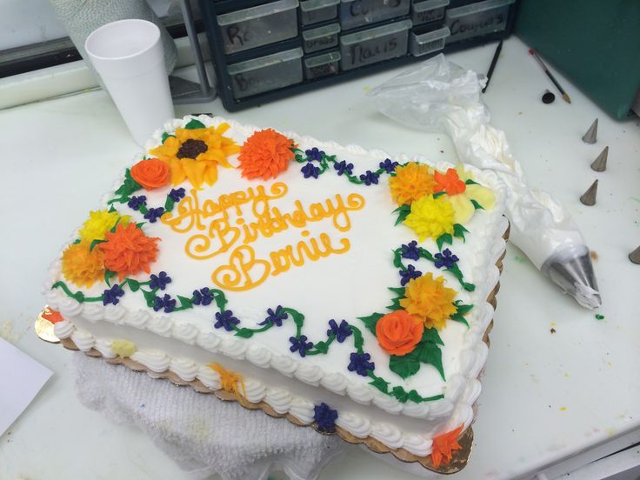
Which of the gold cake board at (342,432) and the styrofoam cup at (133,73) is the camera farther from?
styrofoam cup
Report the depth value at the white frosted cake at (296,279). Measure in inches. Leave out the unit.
24.6
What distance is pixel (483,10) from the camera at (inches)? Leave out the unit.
37.0
